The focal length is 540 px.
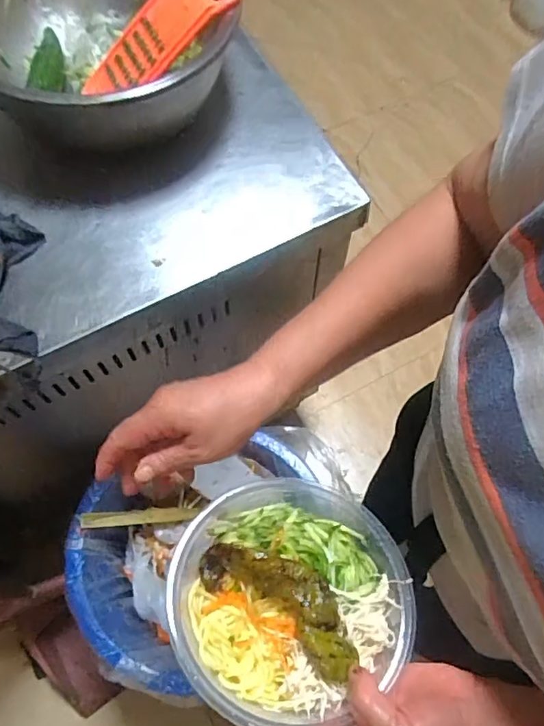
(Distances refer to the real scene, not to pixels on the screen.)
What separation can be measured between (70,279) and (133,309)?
0.08 metres

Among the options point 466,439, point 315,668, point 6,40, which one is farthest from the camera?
point 6,40

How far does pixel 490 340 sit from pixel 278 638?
0.23 m

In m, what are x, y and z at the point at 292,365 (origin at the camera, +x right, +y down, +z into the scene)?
(0.016, 0.007, 0.388)

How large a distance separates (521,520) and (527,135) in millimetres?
208

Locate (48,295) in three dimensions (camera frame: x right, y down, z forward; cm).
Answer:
(-24.7, -6.6, 63.8)

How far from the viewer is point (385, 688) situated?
308 mm

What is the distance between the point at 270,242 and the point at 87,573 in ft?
1.94

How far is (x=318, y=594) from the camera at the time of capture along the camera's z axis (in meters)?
0.34

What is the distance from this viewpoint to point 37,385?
2.204 feet

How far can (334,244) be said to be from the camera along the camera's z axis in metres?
0.74

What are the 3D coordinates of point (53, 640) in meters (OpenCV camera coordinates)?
(-0.502, 0.650, 1.191)

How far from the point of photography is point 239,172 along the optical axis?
71.8 centimetres

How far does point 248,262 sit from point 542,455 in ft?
1.56

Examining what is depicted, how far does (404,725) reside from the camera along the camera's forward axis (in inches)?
11.16

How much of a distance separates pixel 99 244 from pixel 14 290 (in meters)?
0.11

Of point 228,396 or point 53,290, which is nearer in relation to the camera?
point 228,396

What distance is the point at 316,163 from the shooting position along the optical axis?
73.5 centimetres

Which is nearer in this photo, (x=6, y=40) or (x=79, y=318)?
(x=79, y=318)

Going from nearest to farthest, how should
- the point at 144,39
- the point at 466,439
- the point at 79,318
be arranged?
1. the point at 466,439
2. the point at 79,318
3. the point at 144,39

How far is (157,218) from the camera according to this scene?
0.68m

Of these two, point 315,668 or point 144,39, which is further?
point 144,39

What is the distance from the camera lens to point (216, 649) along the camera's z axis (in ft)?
1.12
